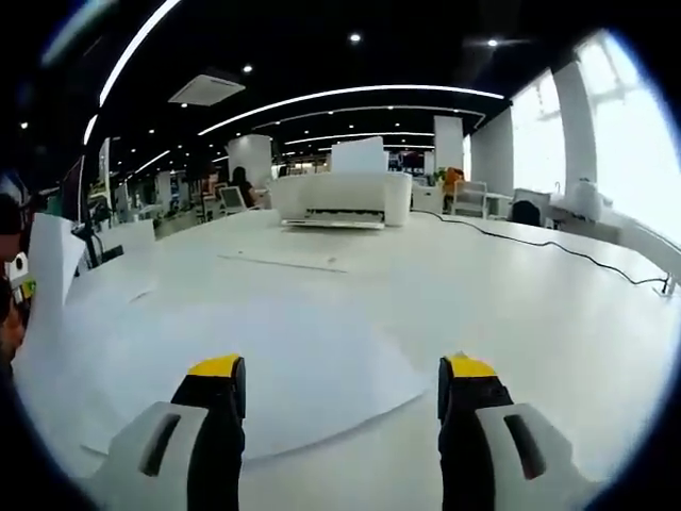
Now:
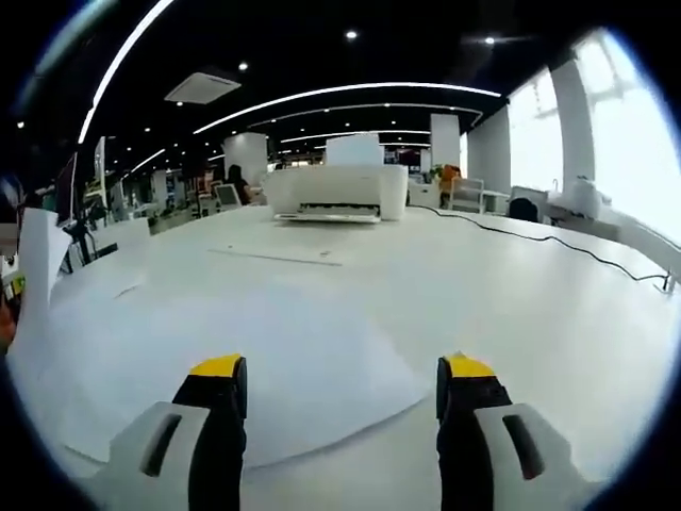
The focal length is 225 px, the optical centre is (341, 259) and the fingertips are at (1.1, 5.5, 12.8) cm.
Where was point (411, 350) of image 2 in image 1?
[413, 352]
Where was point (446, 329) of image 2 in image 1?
[448, 334]
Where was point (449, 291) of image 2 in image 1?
[450, 296]
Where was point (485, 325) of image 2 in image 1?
[484, 328]
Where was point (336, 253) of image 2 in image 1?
[342, 260]
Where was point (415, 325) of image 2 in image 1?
[418, 328]
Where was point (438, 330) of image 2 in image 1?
[440, 335]
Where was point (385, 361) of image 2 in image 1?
[390, 361]
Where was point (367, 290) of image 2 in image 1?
[373, 295]
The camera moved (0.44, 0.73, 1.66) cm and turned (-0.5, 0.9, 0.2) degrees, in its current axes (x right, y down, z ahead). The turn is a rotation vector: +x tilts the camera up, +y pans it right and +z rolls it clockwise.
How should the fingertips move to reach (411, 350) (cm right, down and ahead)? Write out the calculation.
Match in image 1: (413, 352)
Lens distortion: small
Corrected for the turn = (413, 352) rotated by (0.5, -0.9, -0.2) degrees = (409, 349)
Disparity in x = 409 − 411 = -2 px, too small to triangulate
Estimated depth ≈ 15.1 cm
Right of the camera ≈ 5.2 cm
Down from the camera ≈ 6.8 cm
From the fingertips = (right, down, depth) − fingertips = (5.2, 6.8, 15.1) − (1.1, 5.5, 12.8) = (4.1, 1.3, 2.3) cm
Would closing now pinch that exact spot? no
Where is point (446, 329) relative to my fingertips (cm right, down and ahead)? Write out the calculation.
Match in image 1: (448, 334)
Lens distortion: too large to triangulate
Estimated depth ≈ 16.9 cm
Right of the camera ≈ 8.9 cm
Down from the camera ≈ 6.0 cm
From the fingertips = (right, down, depth) − fingertips = (8.9, 6.0, 16.9) − (1.1, 5.5, 12.8) = (7.8, 0.5, 4.1) cm
Would closing now pinch that exact spot? no
